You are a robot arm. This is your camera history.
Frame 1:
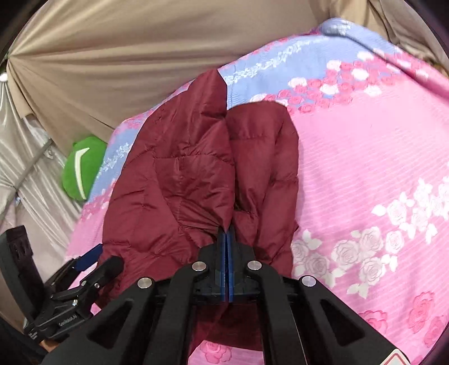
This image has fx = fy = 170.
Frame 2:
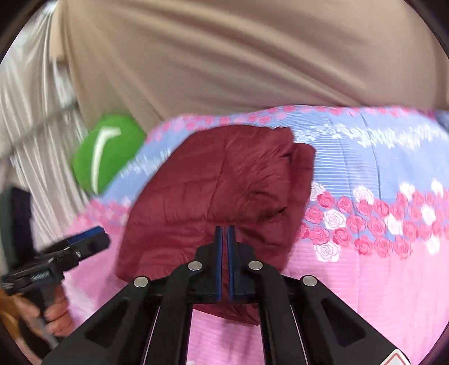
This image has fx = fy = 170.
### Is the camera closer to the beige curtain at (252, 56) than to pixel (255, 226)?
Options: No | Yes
No

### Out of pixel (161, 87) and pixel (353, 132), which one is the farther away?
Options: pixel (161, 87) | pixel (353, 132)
pixel (161, 87)

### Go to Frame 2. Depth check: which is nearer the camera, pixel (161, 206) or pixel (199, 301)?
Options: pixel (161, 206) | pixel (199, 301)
pixel (199, 301)

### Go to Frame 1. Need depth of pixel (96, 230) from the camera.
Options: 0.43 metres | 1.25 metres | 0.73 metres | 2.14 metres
0.43 metres

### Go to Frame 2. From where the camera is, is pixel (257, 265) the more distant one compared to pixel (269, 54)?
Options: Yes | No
No

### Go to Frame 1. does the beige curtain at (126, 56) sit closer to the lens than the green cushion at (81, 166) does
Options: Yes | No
Yes

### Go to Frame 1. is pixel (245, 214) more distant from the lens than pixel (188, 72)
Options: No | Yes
No

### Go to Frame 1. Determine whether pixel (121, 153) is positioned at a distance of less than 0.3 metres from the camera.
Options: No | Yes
No

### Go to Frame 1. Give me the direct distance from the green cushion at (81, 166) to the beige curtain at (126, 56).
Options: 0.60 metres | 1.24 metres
0.60 metres

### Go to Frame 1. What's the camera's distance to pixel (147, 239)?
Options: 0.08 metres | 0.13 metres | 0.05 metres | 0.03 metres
0.13 metres

